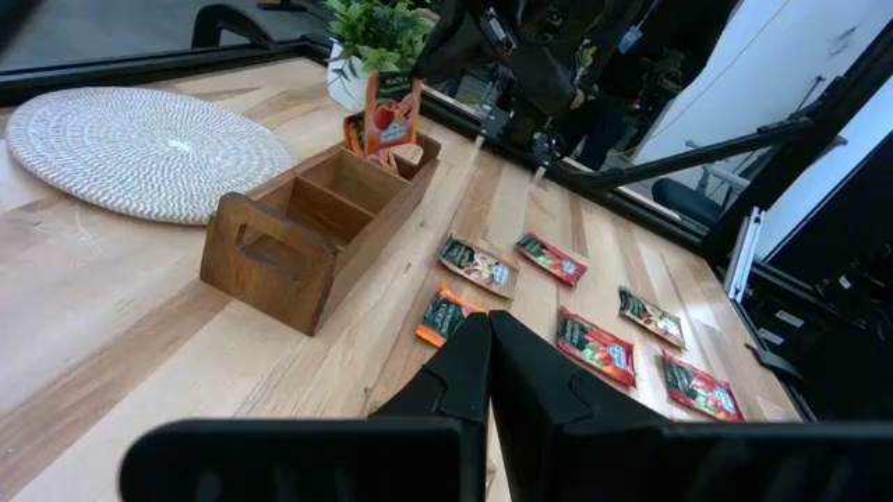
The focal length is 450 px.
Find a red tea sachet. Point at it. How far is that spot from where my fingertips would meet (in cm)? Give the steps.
Where the fingertips would meet: pixel (491, 334), depth ≈ 11.0 cm
Red tea sachet: pixel (588, 342), depth ≈ 39.1 cm
Forward = object depth - fingertip depth = 39.1 - 11.0 = 28.1 cm
Right of the fingertips ≈ 11.0 cm
Down from the fingertips ≈ 5.6 cm
Distance = √(forward² + right² + down²) = √(28.1² + 11.0² + 5.6²) = 30.7 cm
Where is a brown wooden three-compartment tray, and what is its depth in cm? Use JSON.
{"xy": [302, 232], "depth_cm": 24.5}
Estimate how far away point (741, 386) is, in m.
0.45
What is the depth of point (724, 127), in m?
3.16
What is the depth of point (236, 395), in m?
0.23
